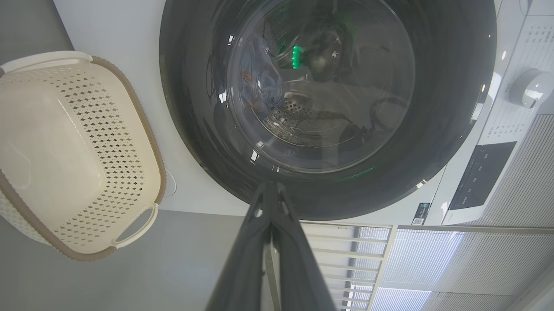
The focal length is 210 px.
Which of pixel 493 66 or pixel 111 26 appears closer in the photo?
pixel 493 66

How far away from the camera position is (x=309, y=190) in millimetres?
383

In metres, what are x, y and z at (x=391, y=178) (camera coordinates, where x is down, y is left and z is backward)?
(0.045, -0.189, -0.347)

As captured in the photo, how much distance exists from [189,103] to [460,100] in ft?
1.253

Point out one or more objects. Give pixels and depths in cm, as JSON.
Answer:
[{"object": "door", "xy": [450, 107], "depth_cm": 27.5}]

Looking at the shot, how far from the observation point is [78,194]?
15.74 inches

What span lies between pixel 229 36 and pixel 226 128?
0.142 m

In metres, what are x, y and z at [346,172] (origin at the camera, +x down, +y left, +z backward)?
(0.039, -0.123, -0.369)

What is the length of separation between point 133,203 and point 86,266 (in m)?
0.150

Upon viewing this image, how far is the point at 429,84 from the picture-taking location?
283mm

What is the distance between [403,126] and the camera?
0.322 m

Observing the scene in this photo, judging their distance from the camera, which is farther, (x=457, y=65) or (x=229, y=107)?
(x=229, y=107)

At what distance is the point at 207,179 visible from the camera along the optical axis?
1.538ft

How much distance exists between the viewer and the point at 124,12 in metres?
0.320

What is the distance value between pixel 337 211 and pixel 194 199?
0.330 metres

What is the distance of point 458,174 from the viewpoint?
1.186 ft

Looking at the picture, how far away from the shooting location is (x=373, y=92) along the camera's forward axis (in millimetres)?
330
